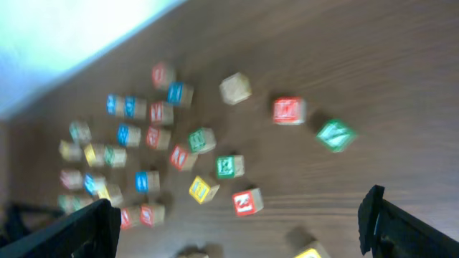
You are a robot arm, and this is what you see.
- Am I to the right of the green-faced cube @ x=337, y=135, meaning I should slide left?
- Nope.
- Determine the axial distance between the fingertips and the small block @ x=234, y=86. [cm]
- Roughly 26.8 centimetres.
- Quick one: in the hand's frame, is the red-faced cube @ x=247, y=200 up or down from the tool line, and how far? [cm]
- 15.3 centimetres down.
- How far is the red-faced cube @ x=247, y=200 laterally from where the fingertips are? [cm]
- 2.7 centimetres right.
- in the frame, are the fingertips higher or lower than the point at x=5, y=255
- Higher.
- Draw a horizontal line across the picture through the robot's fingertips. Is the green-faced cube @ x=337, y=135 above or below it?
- Above.
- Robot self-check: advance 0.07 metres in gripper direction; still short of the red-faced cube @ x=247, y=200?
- Yep.
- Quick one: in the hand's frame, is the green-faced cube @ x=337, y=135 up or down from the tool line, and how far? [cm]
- 5.0 centimetres down.
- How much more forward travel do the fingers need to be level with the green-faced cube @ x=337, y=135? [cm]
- Roughly 17.4 centimetres.
